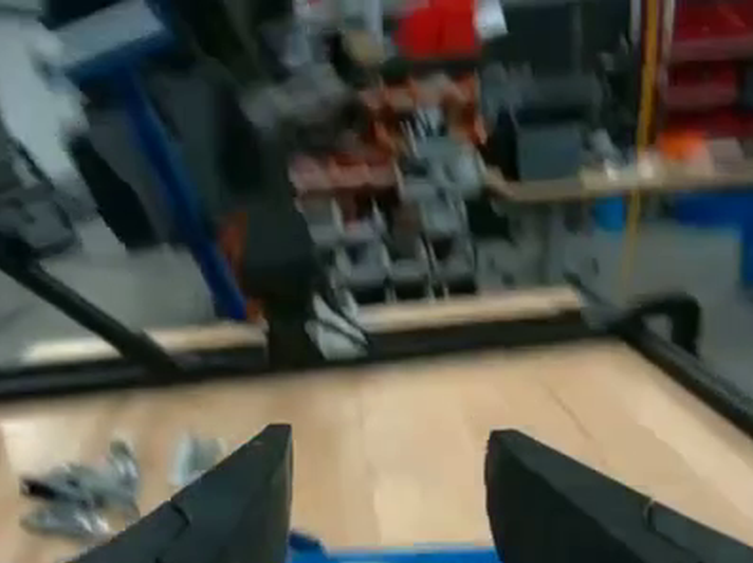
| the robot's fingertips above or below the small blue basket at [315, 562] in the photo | Above. |
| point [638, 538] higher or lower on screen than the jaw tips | Lower. |
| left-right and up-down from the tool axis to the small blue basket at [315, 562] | 1.6 centimetres left, 16.0 centimetres down. |
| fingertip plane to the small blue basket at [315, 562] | 15.7 centimetres. |
